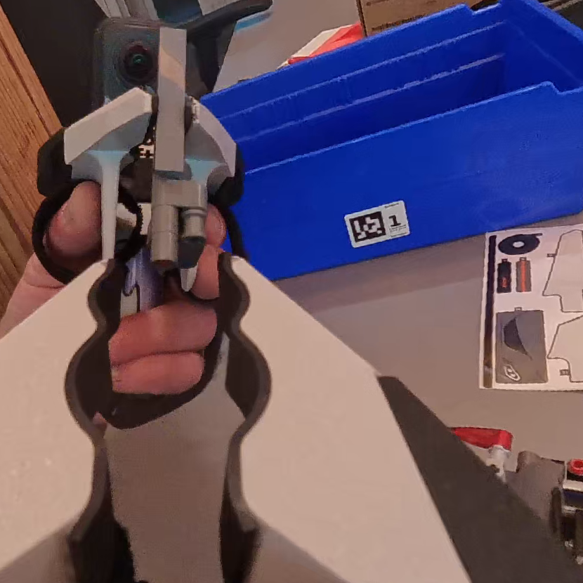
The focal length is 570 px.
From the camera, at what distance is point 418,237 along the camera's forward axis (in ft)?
1.45

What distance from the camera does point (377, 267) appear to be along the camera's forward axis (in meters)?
0.45

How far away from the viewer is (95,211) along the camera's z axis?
8.07 inches

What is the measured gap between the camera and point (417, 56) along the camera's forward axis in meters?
0.55

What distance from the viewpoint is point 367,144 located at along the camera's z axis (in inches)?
15.18

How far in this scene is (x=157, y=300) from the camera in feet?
0.74

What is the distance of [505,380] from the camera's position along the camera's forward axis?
33.6cm
